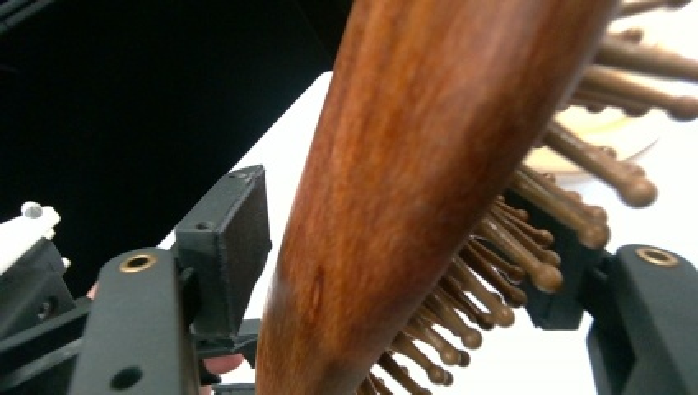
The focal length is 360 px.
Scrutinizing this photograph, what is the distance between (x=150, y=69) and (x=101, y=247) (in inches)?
21.39

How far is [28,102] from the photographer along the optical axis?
86.2 cm

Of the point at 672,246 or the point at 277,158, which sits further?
the point at 277,158

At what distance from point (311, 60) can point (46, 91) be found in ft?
2.616

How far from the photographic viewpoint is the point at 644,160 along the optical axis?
212 mm

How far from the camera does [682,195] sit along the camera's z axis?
0.188 m

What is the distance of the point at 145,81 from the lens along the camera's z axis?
1007mm

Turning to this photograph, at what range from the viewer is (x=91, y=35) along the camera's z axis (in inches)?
35.40

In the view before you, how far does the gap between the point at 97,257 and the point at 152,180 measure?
0.278 meters

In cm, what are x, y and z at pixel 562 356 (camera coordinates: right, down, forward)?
(10.0, 7.5, 16.7)

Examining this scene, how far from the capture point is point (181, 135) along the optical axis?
3.626ft

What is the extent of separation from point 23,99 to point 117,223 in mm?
387

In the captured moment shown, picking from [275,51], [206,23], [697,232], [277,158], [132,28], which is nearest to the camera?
[697,232]

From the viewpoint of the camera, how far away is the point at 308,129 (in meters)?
0.471

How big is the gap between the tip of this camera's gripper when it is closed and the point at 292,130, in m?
0.402

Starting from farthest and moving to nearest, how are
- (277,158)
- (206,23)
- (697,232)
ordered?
(206,23)
(277,158)
(697,232)

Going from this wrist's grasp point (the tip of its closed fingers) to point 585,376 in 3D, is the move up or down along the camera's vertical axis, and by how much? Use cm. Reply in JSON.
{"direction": "down", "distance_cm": 7.3}

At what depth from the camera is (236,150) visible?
122.4 cm

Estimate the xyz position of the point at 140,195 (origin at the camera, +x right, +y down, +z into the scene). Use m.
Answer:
(-0.632, -0.006, 1.083)

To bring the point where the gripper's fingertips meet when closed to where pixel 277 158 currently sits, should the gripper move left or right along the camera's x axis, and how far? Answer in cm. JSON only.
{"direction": "left", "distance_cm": 10.0}

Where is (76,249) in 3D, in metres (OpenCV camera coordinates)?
(-0.785, 0.151, 1.025)

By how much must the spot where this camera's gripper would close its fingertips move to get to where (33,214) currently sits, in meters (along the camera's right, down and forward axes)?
(-0.125, 0.000, 0.018)

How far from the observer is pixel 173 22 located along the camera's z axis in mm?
1011

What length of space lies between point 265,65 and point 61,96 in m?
0.580

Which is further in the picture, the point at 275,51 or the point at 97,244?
the point at 275,51

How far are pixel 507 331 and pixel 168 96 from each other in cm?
112.5
